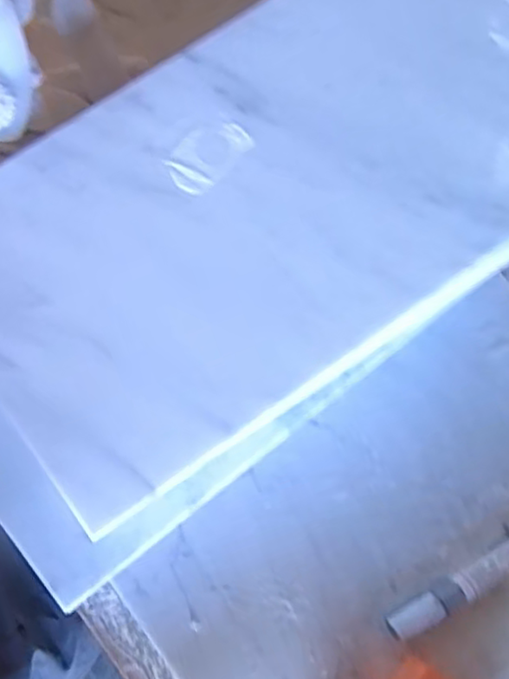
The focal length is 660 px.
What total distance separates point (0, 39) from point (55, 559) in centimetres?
22.7

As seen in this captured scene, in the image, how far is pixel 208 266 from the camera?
0.279 m

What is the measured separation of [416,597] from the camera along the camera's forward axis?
390 mm

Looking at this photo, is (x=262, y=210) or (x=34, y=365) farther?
(x=262, y=210)

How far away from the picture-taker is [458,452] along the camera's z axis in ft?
1.399

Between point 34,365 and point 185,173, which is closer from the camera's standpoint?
point 34,365

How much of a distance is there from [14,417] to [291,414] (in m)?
0.139

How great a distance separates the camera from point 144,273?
27.2cm

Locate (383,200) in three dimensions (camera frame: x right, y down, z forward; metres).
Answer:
(0.051, -0.058, 0.303)

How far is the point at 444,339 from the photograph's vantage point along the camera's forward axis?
0.431 meters

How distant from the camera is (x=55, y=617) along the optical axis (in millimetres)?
469

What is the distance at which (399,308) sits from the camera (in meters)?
0.292

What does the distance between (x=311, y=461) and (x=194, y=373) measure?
0.153 metres

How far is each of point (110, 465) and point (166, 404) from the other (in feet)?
0.108

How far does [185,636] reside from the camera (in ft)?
1.210

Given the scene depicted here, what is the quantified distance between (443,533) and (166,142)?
27.5cm

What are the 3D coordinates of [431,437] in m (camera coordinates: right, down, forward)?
(0.100, 0.060, 0.423)

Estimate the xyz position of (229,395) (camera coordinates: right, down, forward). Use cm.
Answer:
(-1.2, 2.3, 26.8)

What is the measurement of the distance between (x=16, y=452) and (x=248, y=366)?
126 mm

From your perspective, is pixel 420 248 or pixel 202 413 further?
pixel 420 248

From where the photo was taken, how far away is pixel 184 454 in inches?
10.23
